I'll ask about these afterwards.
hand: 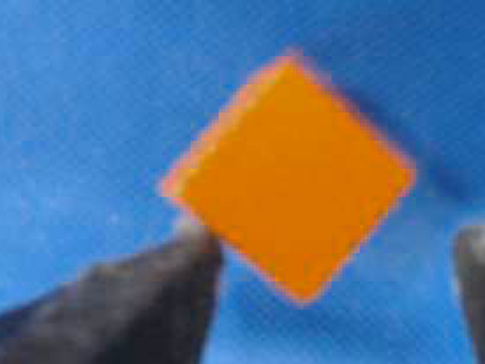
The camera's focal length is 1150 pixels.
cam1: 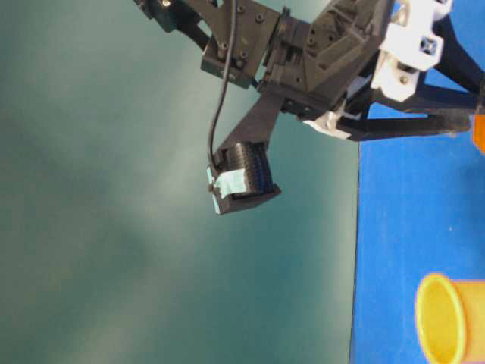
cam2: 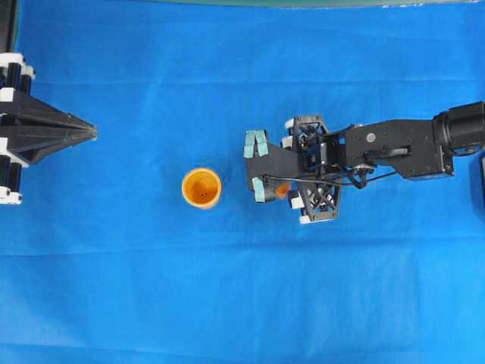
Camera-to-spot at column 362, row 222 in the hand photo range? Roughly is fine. 157 millimetres
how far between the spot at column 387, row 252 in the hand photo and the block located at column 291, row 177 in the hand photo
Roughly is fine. 39 millimetres
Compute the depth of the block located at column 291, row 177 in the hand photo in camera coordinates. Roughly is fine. 156 millimetres
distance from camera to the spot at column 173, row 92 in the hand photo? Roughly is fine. 183 millimetres
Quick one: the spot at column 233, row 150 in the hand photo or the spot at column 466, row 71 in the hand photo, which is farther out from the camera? the spot at column 466, row 71 in the hand photo
